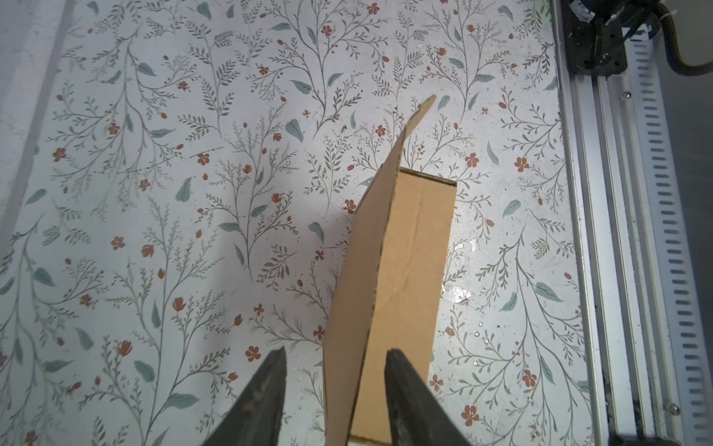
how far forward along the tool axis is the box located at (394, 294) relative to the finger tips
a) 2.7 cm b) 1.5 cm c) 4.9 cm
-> c
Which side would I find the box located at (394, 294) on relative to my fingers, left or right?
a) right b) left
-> a
